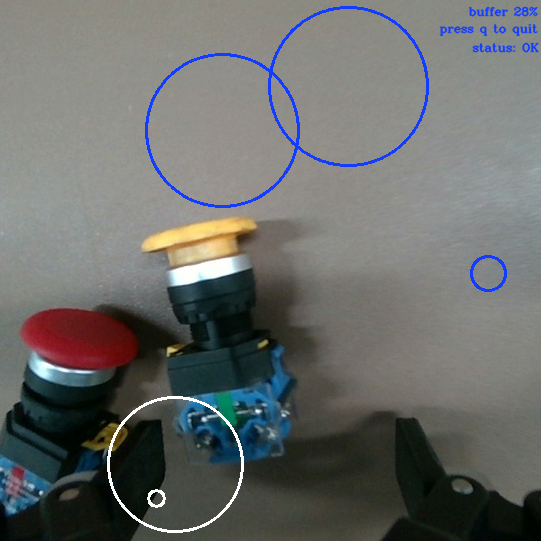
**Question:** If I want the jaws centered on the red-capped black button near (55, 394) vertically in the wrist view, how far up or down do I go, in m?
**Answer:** It's 0.02 m up.

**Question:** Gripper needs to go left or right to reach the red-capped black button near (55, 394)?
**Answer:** Left, no doubt.

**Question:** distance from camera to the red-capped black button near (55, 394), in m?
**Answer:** Roughly 0.15 m.

